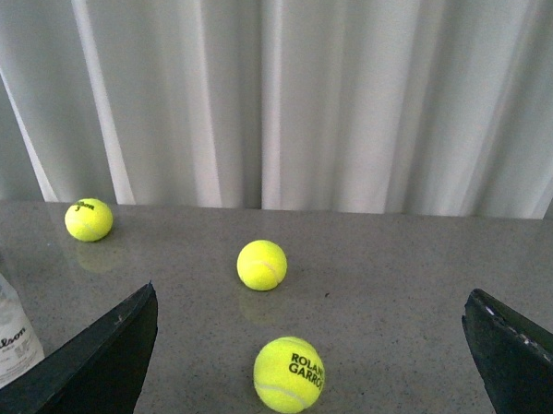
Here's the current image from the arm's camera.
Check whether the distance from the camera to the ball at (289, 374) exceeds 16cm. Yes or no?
yes
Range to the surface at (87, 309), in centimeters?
46.5cm
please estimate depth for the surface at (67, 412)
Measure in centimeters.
6.4cm
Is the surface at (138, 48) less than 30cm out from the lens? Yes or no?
no
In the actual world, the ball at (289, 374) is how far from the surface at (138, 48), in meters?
0.520m
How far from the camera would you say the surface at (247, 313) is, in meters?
0.463m
